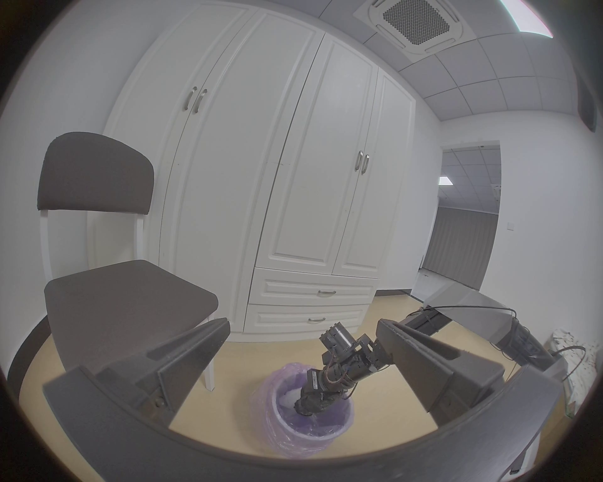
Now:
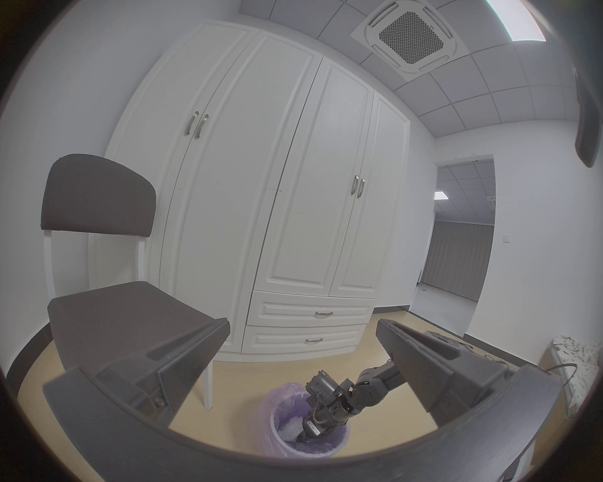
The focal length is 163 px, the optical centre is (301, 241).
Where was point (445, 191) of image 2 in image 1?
[449, 176]
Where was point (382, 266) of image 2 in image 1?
[386, 246]
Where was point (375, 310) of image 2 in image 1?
[378, 292]
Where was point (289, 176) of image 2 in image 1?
[291, 149]
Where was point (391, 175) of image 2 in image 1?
[396, 153]
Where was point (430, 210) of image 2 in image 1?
[434, 195]
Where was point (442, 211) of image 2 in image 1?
[446, 197]
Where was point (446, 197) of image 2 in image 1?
[450, 182]
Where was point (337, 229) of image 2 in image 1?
[340, 205]
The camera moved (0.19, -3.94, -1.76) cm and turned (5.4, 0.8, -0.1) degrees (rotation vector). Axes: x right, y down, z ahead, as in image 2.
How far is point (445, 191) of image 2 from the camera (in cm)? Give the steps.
Match in image 1: (449, 176)
Lens distortion: too large to triangulate
Depth by eye ~ 341.1 cm
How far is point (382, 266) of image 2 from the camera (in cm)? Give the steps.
Match in image 1: (386, 246)
Lens distortion: too large to triangulate
Depth by eye ~ 96.7 cm
